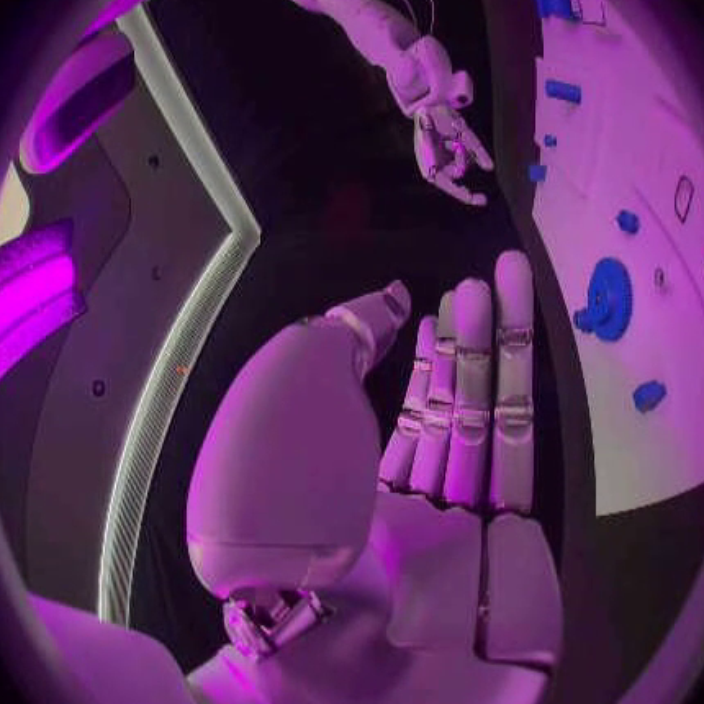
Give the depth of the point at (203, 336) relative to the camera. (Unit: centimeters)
100.1 cm
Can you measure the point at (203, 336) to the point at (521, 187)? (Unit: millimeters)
1301 mm
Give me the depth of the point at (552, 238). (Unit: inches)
8.8 in
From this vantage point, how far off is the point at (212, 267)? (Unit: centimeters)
103.2 cm
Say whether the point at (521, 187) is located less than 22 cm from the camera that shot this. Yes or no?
No
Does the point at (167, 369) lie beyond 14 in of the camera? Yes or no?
Yes
